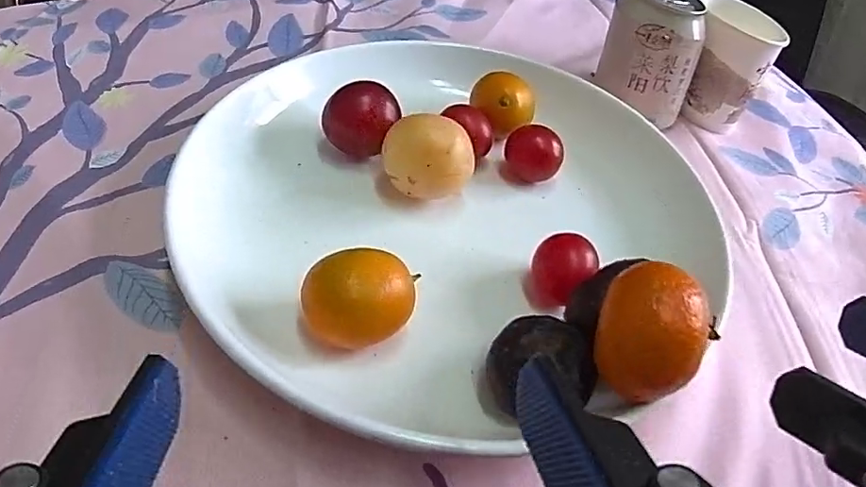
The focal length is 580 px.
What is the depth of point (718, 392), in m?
0.21
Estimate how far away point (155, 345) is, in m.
0.22
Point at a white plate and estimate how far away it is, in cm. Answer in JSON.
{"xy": [259, 209], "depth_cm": 26.8}
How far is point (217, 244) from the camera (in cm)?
23.5
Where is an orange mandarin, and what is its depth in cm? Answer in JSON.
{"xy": [649, 329], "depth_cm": 15.6}
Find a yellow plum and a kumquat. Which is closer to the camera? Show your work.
Yellow plum: pixel (425, 157), depth ≈ 25.7 cm
Kumquat: pixel (358, 298), depth ≈ 20.1 cm
Compare the depths: 20.1 < 25.7
Closer: kumquat
